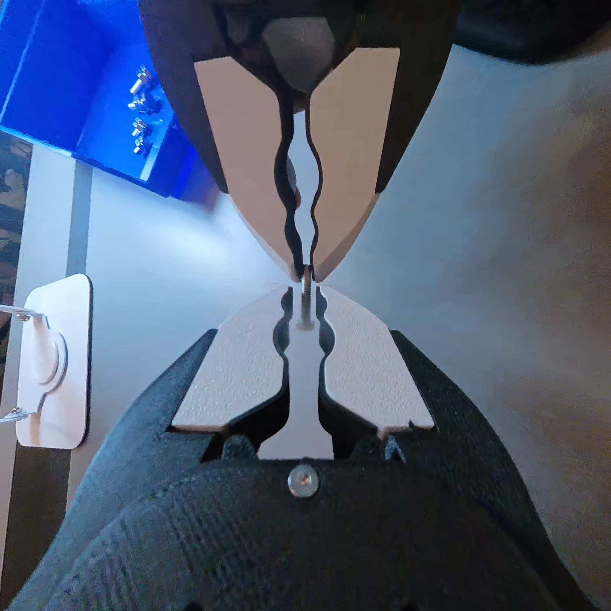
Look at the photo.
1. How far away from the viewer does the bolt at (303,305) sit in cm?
12.9 cm.
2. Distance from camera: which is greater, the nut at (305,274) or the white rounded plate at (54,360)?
The white rounded plate.
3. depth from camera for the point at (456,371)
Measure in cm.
17.5 cm.
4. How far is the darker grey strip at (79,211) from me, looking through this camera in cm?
38.2 cm.
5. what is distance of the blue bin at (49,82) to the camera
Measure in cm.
35.2 cm.
